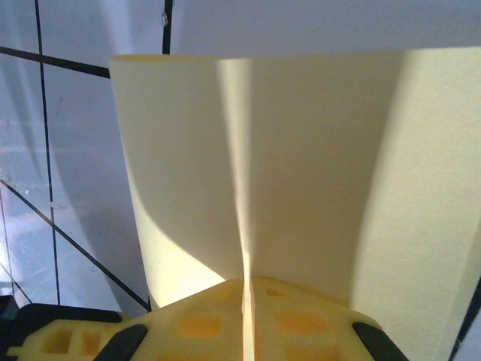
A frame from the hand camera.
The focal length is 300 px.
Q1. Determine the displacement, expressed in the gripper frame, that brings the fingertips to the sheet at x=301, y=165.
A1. right by 1.3 cm, then up by 4.4 cm, then back by 0.0 cm

